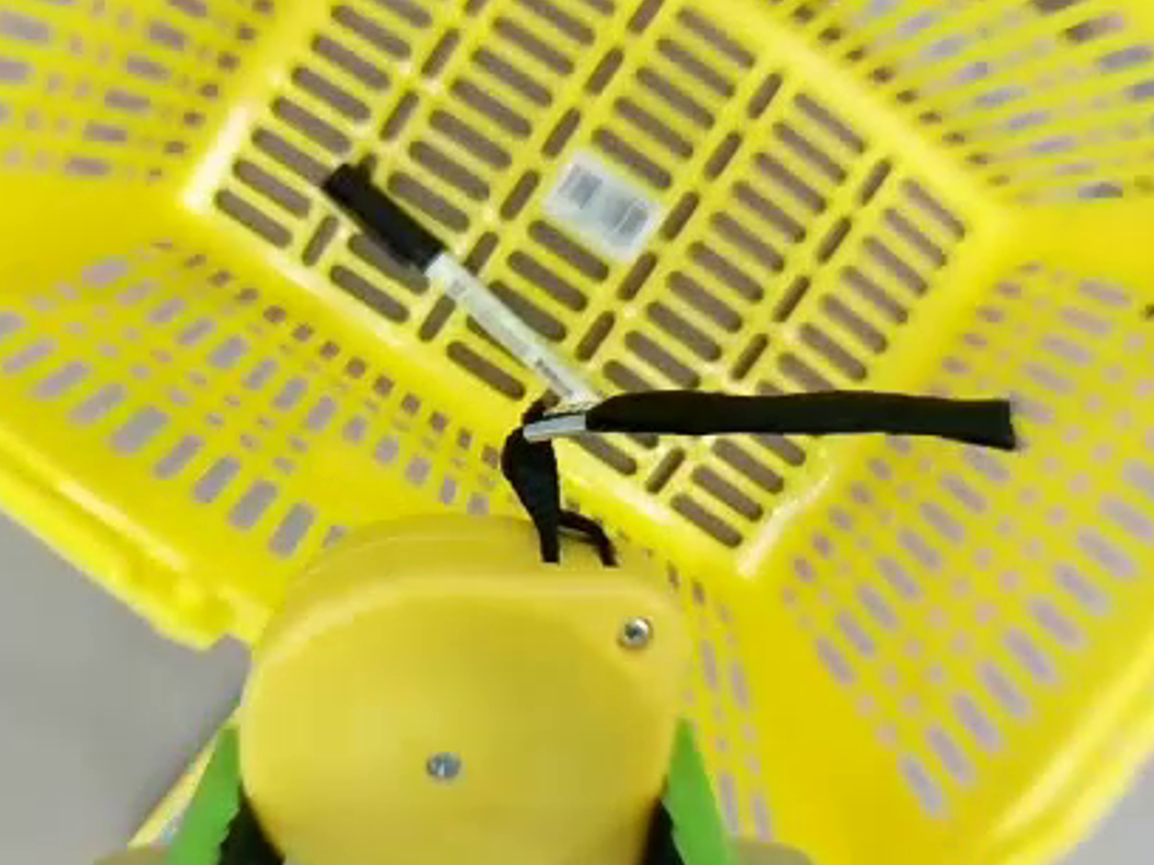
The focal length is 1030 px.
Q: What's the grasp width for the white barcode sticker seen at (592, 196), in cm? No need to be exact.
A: 4 centimeters or so.
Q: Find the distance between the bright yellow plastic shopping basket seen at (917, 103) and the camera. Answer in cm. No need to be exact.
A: The bright yellow plastic shopping basket seen at (917, 103) sits about 32 centimeters away.
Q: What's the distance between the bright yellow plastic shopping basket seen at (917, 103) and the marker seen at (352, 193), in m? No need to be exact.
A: It comes to 0.21 meters.
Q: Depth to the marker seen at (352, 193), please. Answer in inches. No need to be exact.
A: Roughly 14 inches.
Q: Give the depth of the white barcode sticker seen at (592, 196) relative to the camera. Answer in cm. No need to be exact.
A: Depth: 37 centimeters.
